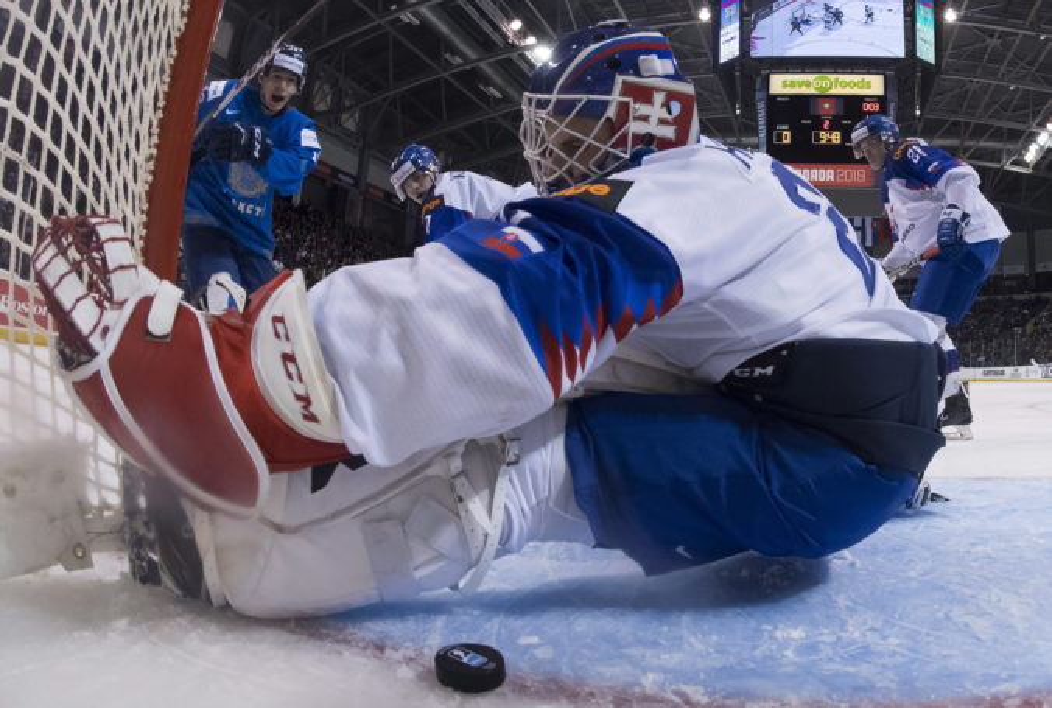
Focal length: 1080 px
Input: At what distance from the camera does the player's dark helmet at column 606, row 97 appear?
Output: 164.0cm
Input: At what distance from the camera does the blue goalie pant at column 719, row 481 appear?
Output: 144.9cm
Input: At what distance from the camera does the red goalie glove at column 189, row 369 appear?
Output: 115.5cm
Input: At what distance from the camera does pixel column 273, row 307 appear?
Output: 118.6cm
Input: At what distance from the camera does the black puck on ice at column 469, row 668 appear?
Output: 115.0cm
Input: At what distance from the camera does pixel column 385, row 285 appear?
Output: 119.9cm
